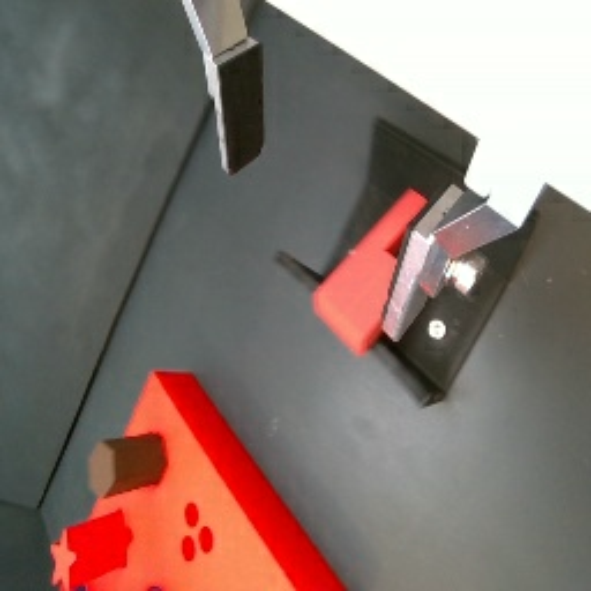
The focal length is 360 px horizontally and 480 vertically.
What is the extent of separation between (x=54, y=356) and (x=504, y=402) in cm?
47.5

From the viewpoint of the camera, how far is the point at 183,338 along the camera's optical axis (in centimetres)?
39.0

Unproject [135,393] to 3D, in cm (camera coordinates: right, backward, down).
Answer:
(-17.9, -41.9, 8.4)

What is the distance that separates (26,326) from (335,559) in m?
0.398

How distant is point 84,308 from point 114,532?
20.7 centimetres

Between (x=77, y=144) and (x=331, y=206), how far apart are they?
0.283 m

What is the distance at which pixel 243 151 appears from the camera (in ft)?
0.452

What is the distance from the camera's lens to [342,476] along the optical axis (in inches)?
11.26

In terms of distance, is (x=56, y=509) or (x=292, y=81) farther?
(x=56, y=509)

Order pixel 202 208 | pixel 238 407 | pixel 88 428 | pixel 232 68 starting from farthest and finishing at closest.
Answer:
1. pixel 88 428
2. pixel 202 208
3. pixel 238 407
4. pixel 232 68

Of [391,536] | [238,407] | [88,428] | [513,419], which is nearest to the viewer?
[513,419]

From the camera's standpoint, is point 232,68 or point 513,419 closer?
point 232,68

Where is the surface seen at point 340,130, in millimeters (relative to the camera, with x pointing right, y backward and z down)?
(47, -324, -113)

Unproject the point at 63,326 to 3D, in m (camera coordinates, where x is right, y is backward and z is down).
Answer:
(-0.272, -0.433, 0.026)

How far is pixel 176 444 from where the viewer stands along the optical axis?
12.25 inches

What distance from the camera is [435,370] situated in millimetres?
254

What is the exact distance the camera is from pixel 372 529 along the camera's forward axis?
27.0cm

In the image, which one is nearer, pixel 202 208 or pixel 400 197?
pixel 400 197

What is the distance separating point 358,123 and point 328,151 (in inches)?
1.23

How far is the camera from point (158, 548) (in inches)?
12.14

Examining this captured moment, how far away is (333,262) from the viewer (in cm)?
30.4

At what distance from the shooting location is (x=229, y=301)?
36.4 centimetres

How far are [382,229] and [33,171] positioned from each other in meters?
0.373
